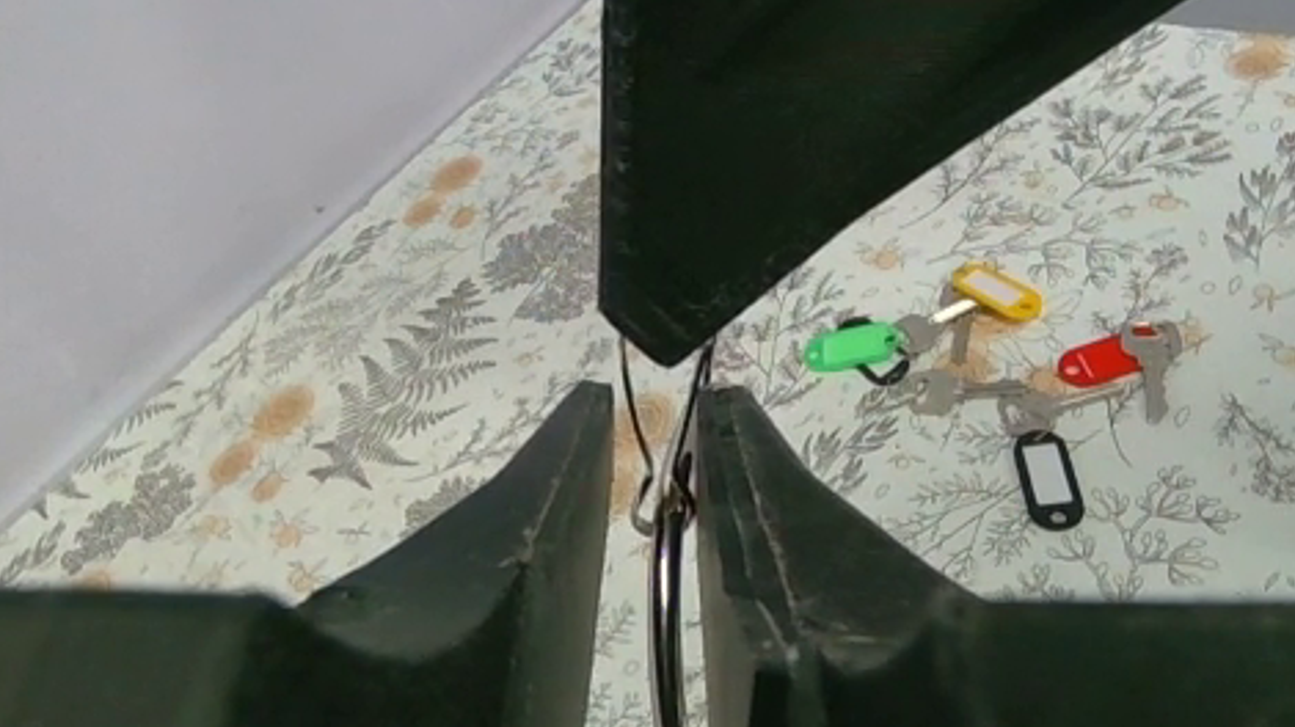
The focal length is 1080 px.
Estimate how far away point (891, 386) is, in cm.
51.0
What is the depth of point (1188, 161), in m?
0.552
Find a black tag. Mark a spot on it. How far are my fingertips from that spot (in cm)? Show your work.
Where the fingertips would meet: pixel (646, 411), depth ≈ 14.9 cm
Black tag: pixel (1048, 483), depth ≈ 44.3 cm
Forward = object depth - fingertip depth = 44.3 - 14.9 = 29.4 cm
Right of the fingertips ≈ 15.9 cm
Down from the fingertips ≈ 6.7 cm
Distance = √(forward² + right² + down²) = √(29.4² + 15.9² + 6.7²) = 34.1 cm
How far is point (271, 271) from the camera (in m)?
0.766
